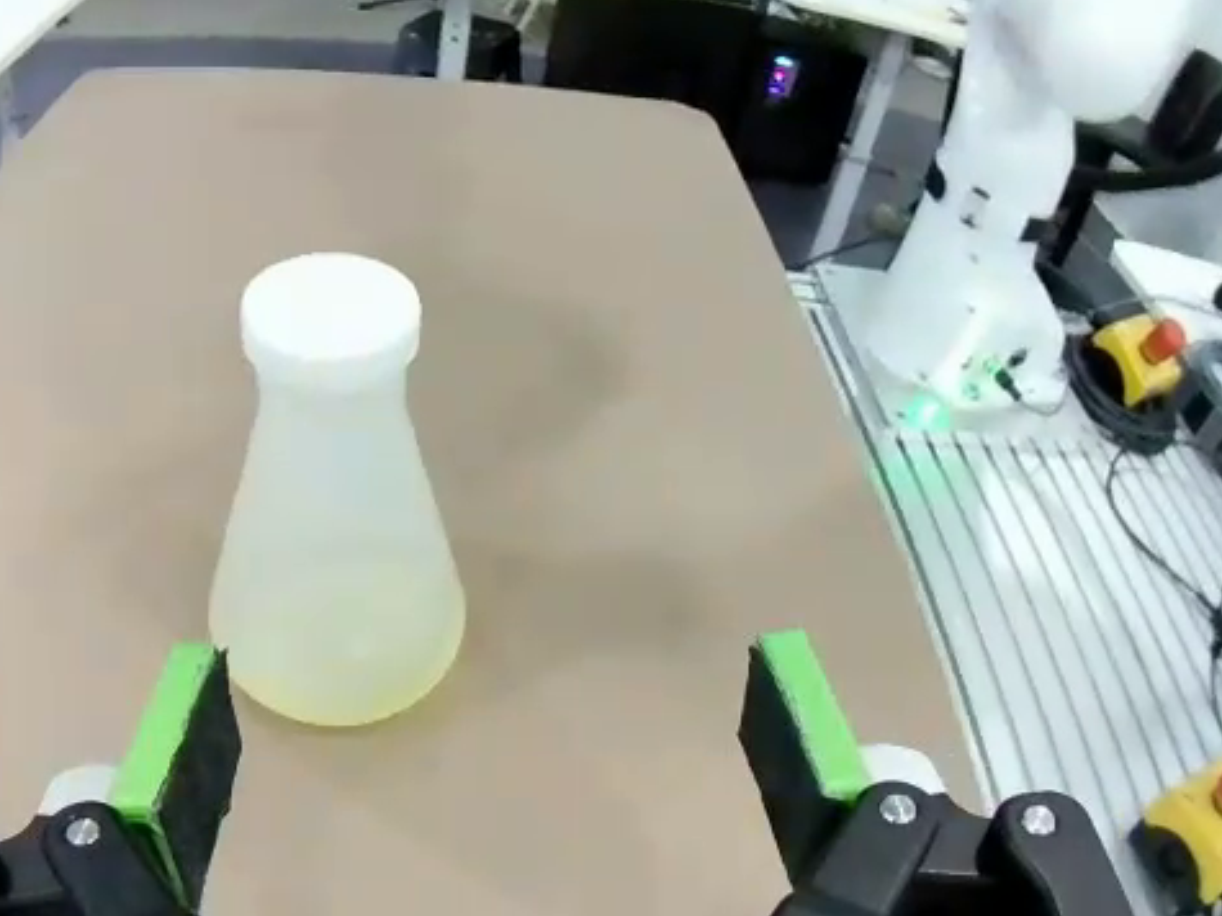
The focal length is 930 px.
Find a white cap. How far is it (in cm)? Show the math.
Location: (328, 320)
Endpoints: (243, 320), (420, 320)
Size in the image = 420 - 243 = 177 px
Physical size ≈ 5.0 cm
Depth = focal length · physical size / size in the image = 930 · 5.0 / 177 = 26.3 cm
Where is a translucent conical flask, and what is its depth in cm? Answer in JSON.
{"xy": [338, 611], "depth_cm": 30.2}
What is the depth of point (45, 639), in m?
0.35
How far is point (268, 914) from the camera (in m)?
0.28
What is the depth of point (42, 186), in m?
0.63
